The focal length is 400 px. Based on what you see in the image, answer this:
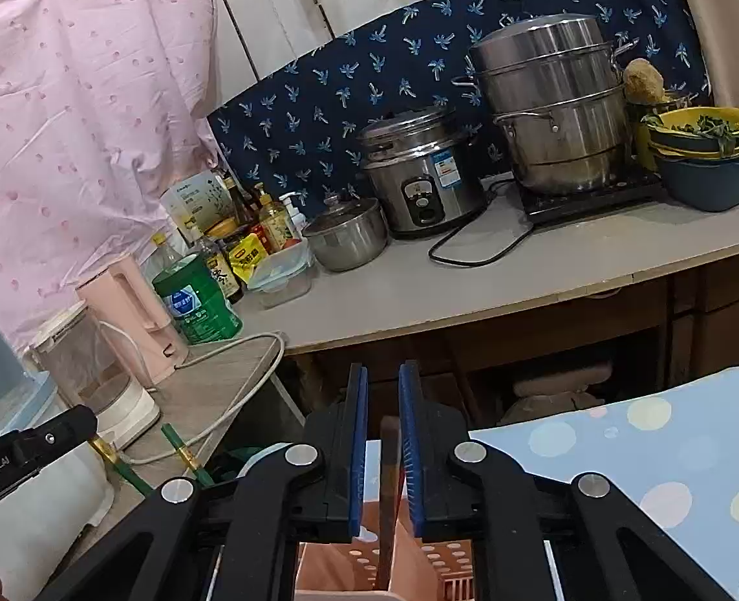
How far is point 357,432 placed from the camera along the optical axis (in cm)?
8.9

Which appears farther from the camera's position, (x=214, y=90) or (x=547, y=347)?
(x=214, y=90)

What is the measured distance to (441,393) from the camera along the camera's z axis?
2.649 feet

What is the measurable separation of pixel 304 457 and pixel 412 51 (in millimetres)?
1046

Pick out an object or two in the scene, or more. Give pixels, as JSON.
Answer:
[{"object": "dark brown chopstick", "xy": [388, 497]}]

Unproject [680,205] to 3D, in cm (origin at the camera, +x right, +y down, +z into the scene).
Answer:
(55.8, -16.2, 54.5)

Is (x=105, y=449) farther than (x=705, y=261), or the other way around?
(x=705, y=261)

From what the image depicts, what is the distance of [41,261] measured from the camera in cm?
60.1

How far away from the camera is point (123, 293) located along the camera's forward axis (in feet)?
2.07

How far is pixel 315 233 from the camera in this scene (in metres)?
0.86

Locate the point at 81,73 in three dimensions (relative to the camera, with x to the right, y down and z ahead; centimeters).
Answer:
(-74.6, -56.3, 70.2)

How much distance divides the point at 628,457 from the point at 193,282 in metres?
0.76

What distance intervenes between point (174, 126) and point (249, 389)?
0.83 m

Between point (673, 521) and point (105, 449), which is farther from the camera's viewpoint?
point (673, 521)

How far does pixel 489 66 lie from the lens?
0.61 metres

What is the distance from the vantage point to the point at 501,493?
0.202ft

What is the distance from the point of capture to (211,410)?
541 mm

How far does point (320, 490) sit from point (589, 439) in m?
0.36
